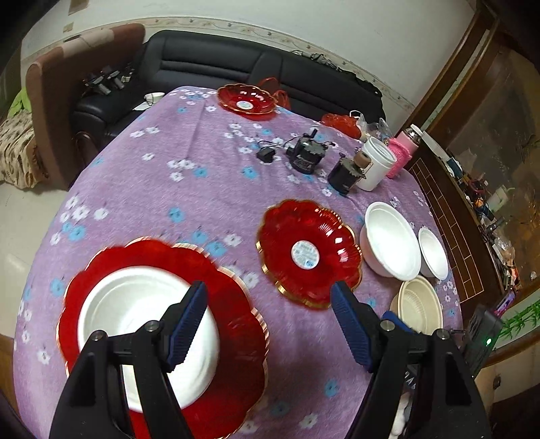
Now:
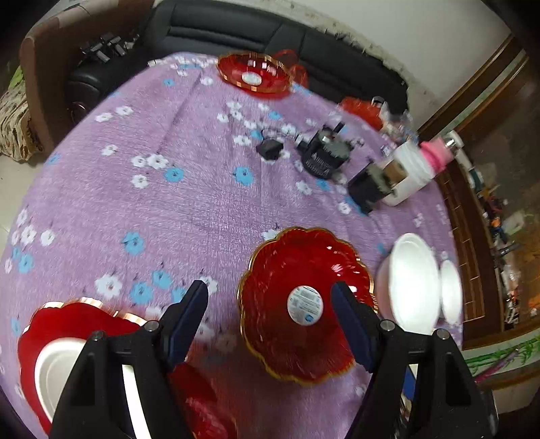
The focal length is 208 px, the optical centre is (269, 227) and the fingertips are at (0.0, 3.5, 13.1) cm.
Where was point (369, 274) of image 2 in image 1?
[352, 233]
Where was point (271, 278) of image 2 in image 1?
[278, 234]
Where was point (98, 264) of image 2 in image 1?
[148, 229]
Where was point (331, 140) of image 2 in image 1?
[310, 143]
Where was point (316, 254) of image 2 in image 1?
[308, 218]
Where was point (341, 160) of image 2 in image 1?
[319, 157]
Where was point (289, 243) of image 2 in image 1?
[287, 210]
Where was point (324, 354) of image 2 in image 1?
[326, 287]
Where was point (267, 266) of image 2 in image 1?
[274, 224]
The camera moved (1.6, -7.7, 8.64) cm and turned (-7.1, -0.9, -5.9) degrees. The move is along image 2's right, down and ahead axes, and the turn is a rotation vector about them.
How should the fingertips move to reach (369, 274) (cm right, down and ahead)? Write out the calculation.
Same point in image 1: (352, 233)
Lens distortion: too large to triangulate
Depth by eye ~ 22.7 cm
Right of the camera ~ 12.0 cm
Down from the camera ~ 5.7 cm
From the fingertips = (right, down, depth) - fingertips = (12.0, 5.7, 22.7) - (0.0, 3.5, 13.1) = (12.0, 2.2, 9.6) cm
Between the fingers? no
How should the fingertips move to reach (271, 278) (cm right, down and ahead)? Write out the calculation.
Same point in image 1: (278, 234)
Lens distortion: small
With the camera's turn undone = (278, 234) rotated by (7.1, 0.9, 5.9) degrees = (282, 209)
Shift in y = 209 - 278 = -69 px
Pixels from centre = 209 - 227 = -18 px
Depth = (focal length * move down - pixels from centre * move ahead) / shift = (208 * (-7.7) - (-18) * 8.64) / (-69) = (-1601.6 - (-155.52)) / (-69) = -1446.08 / (-69) = 21.0 cm
Right of the camera = (x - centre x) * depth / focal length = (271 - 269) * 21.0 / 208 = 0.2 cm
Down from the camera = (y - centre y) * depth / focal length = (278 - 227) * 21.0 / 208 = 5.1 cm
From the fingertips = (right, down, depth) - fingertips = (0.2, 5.1, 21.0) - (0.0, 3.5, 13.1) = (0.2, 1.6, 7.9) cm
Between the fingers? no
